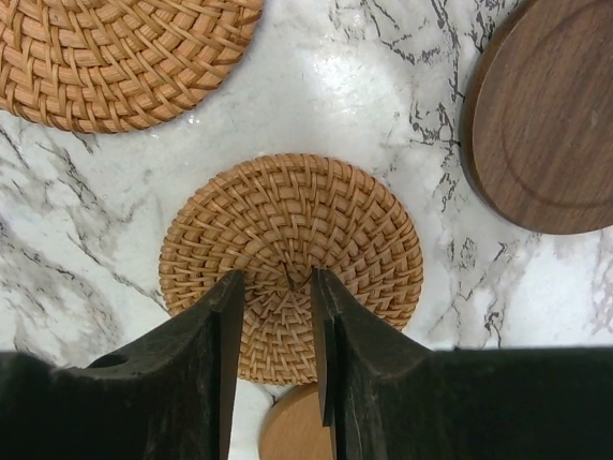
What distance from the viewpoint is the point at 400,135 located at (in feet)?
0.465

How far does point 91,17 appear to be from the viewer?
0.114 metres

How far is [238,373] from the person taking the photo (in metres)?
0.174

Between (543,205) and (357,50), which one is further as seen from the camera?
(543,205)

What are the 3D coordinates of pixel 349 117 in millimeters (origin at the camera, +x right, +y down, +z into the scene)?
(14, -37, 138)

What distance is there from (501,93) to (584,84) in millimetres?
28

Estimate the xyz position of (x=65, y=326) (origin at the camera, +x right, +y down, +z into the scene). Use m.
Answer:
(-0.096, 0.038, 0.165)

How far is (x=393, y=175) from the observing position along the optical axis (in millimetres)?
148

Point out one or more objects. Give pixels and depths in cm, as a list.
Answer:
- small woven coaster (293, 211): 14.3 cm
- larger woven coaster (103, 40): 11.7 cm

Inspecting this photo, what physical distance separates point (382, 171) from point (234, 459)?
158 millimetres

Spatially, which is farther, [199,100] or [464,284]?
[464,284]

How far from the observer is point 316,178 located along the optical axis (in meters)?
0.139

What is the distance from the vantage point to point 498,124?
0.135 metres

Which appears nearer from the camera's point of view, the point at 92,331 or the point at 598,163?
the point at 598,163

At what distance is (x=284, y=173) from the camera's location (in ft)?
0.450

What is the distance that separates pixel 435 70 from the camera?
13.3 cm

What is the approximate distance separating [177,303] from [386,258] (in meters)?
0.079

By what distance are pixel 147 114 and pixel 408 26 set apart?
84mm
